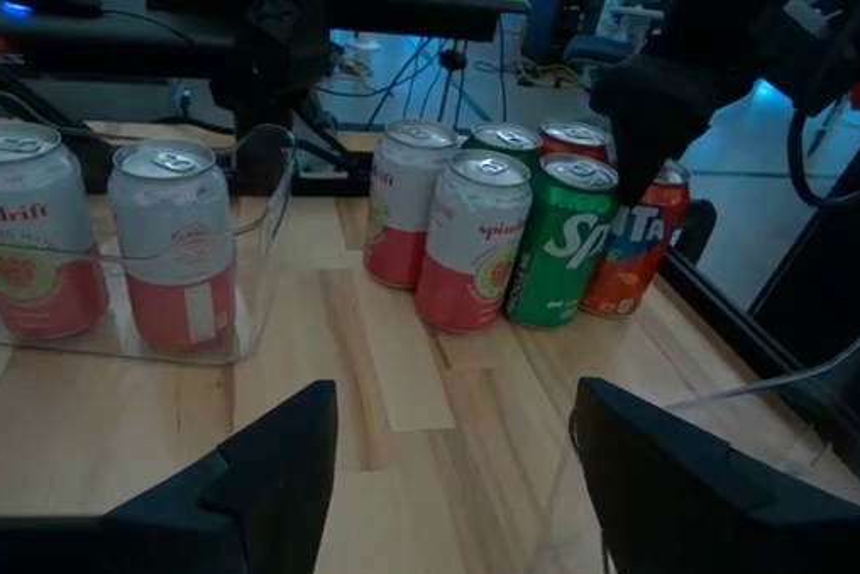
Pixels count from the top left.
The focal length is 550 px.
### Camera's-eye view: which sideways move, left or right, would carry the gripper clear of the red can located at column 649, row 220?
Left

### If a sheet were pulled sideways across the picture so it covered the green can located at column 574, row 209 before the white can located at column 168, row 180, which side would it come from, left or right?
Right

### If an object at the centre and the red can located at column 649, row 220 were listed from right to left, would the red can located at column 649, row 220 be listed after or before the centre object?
Before

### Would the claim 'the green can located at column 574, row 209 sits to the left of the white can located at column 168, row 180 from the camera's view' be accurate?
No

